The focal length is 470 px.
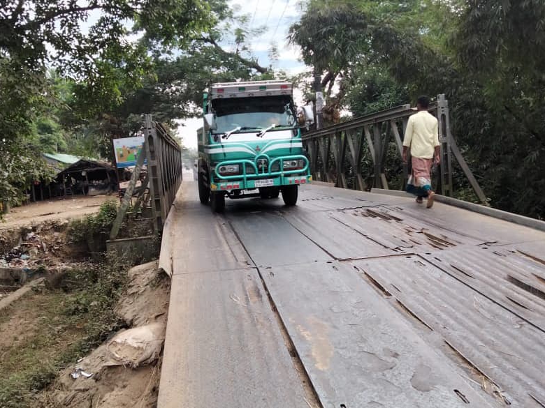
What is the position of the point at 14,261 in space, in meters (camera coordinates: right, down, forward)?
(-7.03, 1.58, 12.63)

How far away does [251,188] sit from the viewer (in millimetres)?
7740

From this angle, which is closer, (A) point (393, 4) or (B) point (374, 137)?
(B) point (374, 137)

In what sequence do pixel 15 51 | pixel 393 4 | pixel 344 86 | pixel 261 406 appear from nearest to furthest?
pixel 261 406 < pixel 15 51 < pixel 393 4 < pixel 344 86

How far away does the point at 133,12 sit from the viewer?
806 centimetres

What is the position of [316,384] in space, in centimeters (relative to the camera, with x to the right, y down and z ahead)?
(25, 104, 271)

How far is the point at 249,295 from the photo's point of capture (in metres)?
4.10

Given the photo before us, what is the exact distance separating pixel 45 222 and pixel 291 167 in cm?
1041

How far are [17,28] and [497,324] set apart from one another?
7.69 m

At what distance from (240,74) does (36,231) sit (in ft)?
41.1

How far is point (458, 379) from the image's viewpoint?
8.93ft

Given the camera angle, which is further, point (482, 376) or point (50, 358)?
point (50, 358)

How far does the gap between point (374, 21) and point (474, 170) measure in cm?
496

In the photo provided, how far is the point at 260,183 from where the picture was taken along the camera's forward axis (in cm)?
767

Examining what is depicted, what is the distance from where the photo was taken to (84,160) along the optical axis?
2667cm

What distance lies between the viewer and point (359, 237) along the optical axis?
19.5 feet

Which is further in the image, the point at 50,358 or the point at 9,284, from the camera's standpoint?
the point at 9,284

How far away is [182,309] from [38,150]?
22.4 feet

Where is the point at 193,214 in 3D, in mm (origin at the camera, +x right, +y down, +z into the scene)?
(-1472, 194, 8678)

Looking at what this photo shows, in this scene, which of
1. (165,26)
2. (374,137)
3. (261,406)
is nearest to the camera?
(261,406)

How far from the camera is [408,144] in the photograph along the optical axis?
7.75 m

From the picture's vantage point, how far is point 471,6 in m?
8.23

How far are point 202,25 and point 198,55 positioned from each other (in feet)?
48.4
